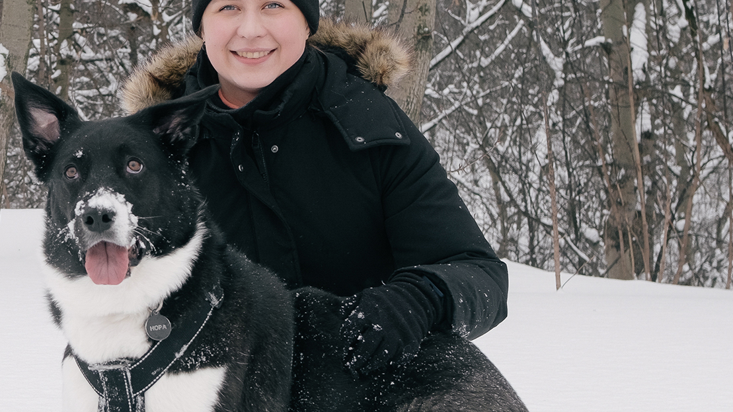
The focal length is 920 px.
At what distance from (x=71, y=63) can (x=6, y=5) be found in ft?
15.5

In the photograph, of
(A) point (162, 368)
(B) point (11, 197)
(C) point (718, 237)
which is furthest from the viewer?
(B) point (11, 197)

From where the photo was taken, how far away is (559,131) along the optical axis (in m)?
14.2

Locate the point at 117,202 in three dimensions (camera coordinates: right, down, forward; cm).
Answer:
(-55, -1, 202)

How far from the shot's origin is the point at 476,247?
272 cm

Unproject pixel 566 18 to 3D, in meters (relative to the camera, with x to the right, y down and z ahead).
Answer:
(2.96, -2.76, 14.48)

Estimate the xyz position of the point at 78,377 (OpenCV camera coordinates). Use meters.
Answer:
(-0.69, 0.41, 2.11)

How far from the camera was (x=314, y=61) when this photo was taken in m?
2.82

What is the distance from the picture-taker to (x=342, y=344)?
7.36 ft

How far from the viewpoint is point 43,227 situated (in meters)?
2.28

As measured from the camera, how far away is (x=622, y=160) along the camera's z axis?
390 inches

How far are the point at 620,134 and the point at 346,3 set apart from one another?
12.3ft

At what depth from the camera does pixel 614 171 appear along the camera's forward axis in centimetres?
993

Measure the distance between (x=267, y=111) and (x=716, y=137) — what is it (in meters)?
6.27

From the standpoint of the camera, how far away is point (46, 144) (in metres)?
2.30

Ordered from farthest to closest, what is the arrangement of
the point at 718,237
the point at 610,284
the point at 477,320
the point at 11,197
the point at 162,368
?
the point at 11,197 → the point at 718,237 → the point at 610,284 → the point at 477,320 → the point at 162,368

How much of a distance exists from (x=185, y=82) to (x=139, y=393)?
126 centimetres

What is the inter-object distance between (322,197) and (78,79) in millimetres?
15143

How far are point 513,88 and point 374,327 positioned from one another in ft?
44.2

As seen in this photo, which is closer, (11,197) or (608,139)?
(608,139)

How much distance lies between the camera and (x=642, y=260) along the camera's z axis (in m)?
10.2

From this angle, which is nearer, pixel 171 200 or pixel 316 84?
pixel 171 200

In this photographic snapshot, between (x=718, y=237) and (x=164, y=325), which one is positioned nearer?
(x=164, y=325)
